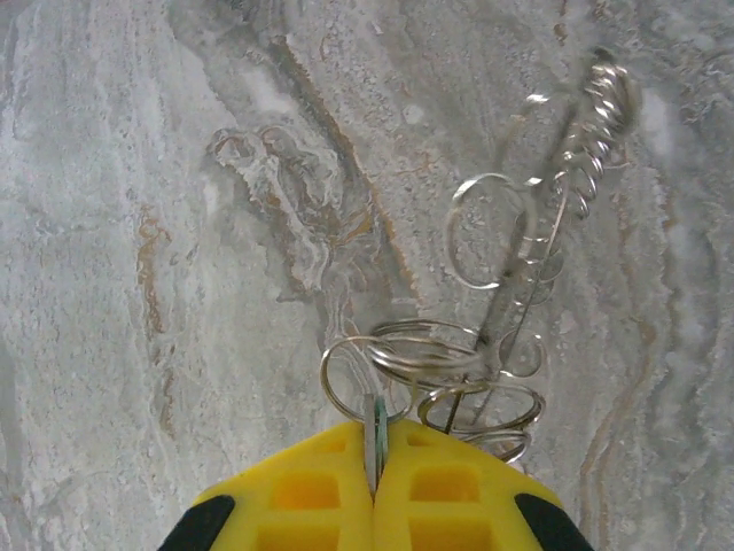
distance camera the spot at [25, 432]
approx. 24.0 cm
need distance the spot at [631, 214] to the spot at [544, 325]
approx. 6.5 cm
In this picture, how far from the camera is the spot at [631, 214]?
approx. 20.4 cm
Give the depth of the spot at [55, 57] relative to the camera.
approx. 26.8 cm
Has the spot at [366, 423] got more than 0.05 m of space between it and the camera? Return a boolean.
true
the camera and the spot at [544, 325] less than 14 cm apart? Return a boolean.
false
